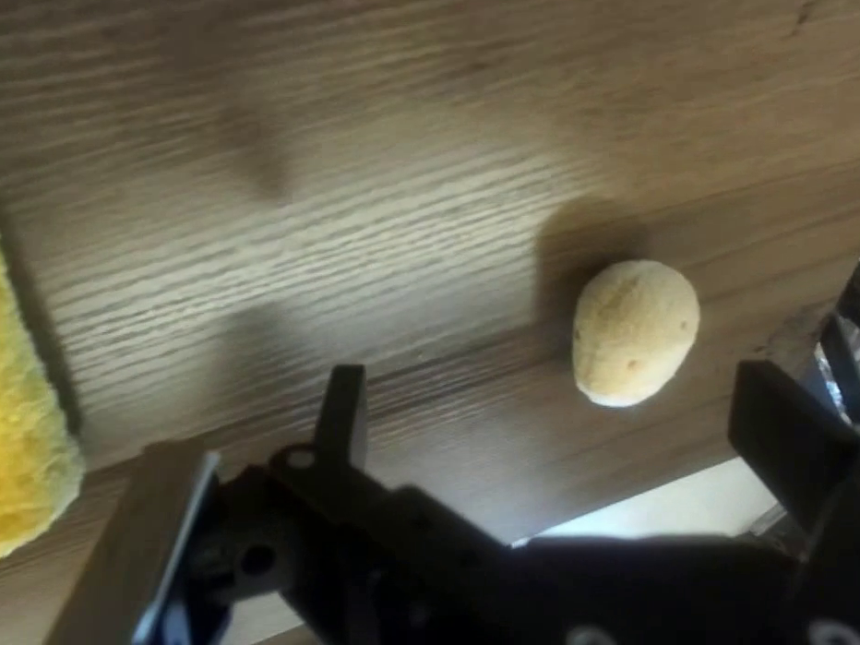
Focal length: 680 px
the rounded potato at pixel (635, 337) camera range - 0.21m.
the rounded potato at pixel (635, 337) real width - 0.04m.
